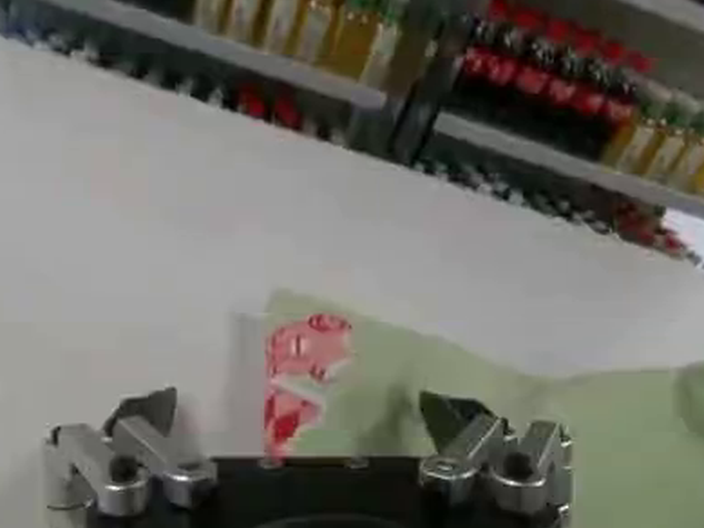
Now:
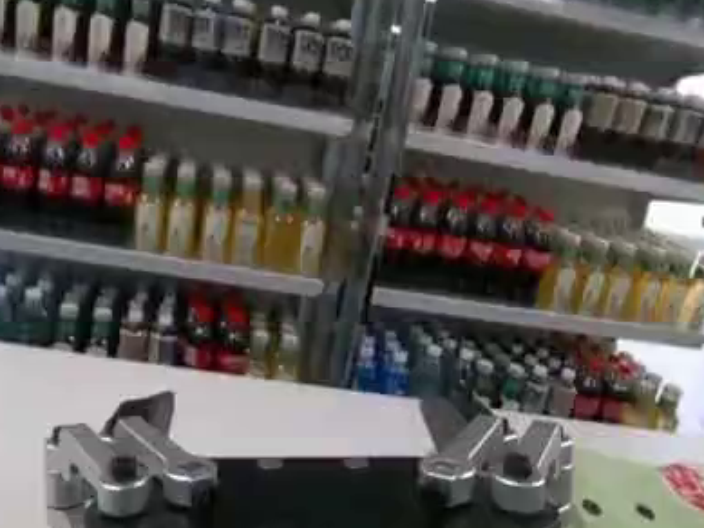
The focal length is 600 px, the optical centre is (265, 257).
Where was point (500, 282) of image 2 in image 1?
[571, 129]
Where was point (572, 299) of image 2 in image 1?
[642, 161]
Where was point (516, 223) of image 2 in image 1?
[607, 67]
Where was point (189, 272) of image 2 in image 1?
[245, 60]
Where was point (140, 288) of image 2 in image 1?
[189, 72]
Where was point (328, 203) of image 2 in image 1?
[407, 8]
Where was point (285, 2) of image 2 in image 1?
out of view
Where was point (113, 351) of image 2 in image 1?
hidden
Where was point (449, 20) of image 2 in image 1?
out of view
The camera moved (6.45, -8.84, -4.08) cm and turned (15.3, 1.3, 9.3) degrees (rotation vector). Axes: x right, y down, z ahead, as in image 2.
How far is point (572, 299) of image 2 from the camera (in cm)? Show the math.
Same point in image 1: (642, 161)
Lens distortion: small
Corrected for the turn = (642, 161) rotated by (-15.3, -1.3, -9.3) degrees = (609, 265)
Disparity in x = 609 - 572 = 37 px
Pixels from centre = 609 - 265 = 344 px
Depth = (focal length * move right - pixels from centre * move ahead) / disparity = (600 * 6.45 - 344 * (-4.08)) / 37 = (3870 - (-1403.52)) / 37 = 5273.52 / 37 = 142.5 cm
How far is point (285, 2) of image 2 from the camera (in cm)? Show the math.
Same point in image 1: out of view, so can't triangulate
Depth by eye ~ 148.8 cm
